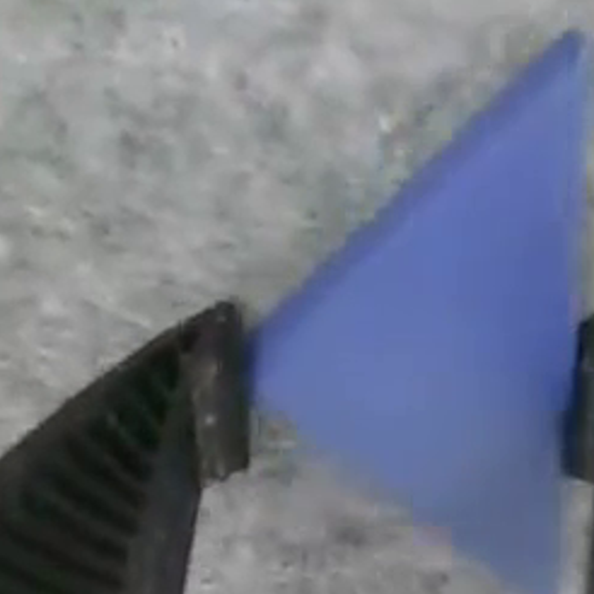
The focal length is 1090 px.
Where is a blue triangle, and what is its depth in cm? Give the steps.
Location: (418, 360)
Endpoints: (287, 297), (576, 322)
Apparent size = √((576 − 287)² + (322 − 297)²) = 290 px
Physical size ≈ 3.1 cm
Depth = focal length × physical size ÷ apparent size = 1090 × 3.1 ÷ 290 = 11.7 cm
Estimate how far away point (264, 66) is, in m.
0.106
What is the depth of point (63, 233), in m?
0.114
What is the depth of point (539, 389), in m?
0.116
